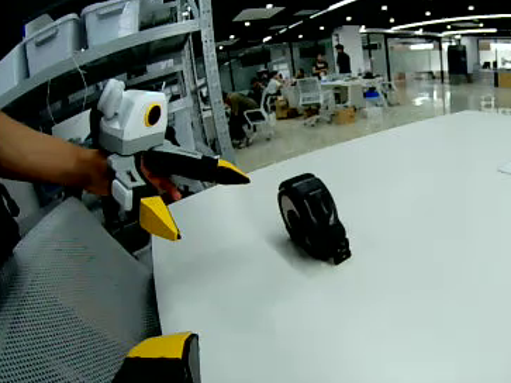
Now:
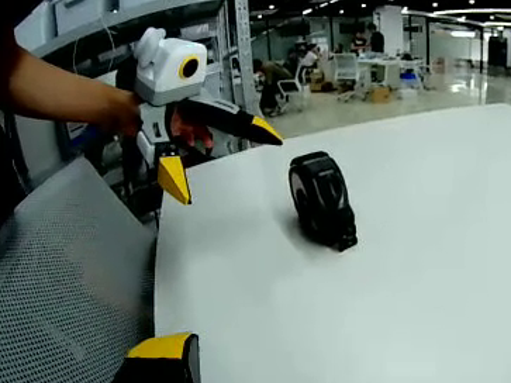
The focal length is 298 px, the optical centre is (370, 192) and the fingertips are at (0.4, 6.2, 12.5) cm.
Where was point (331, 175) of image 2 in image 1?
[320, 194]
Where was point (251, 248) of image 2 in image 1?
[247, 271]
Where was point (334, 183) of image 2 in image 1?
[324, 201]
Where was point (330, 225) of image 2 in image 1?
[323, 241]
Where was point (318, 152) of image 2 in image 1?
[305, 174]
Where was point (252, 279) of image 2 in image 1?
[255, 299]
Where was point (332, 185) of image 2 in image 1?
[323, 202]
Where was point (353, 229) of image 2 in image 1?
[346, 243]
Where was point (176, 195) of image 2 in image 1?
[162, 232]
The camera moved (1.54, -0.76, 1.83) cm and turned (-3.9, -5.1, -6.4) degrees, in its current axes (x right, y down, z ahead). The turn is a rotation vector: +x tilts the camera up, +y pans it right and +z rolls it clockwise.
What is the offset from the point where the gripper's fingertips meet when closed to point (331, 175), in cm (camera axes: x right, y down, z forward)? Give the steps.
Same point in image 1: (320, 194)
Lens distortion: small
Corrected for the turn = (320, 194) rotated by (3.9, 5.1, 6.4) degrees = (348, 170)
Shift in x = 348 - 331 = 17 px
Pixels from centre = 348 - 370 = -22 px
Depth = (focal length × move right - pixels from centre × move ahead) / shift = (298 × 1.54 - (-22) × 1.83) / 17 = (458.92 - (-40.26)) / 17 = 499.18 / 17 = 29.4 cm
Right of the camera = (x - centre x) × depth / focal length = (331 - 370) × 29.4 / 298 = -3.8 cm
Down from the camera = (y - centre y) × depth / focal length = (175 - 192) × 29.4 / 298 = -1.7 cm
From the fingertips = (right, down, depth) - fingertips = (-3.8, -1.7, 29.4) - (0.4, 6.2, 12.5) = (-4.2, -7.9, 16.9) cm
If I closed now, would that point be between the fingertips? no
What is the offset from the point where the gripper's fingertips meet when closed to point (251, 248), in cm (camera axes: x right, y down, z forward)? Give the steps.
Same point in image 1: (247, 271)
Lens distortion: too large to triangulate
Depth ≈ 30.5 cm
Right of the camera ≈ -13.1 cm
Down from the camera ≈ 6.1 cm
From the fingertips = (right, down, depth) - fingertips = (-13.1, 6.1, 30.5) - (0.4, 6.2, 12.5) = (-13.5, -0.1, 18.0) cm
If I closed now, would that point be between the fingertips? no
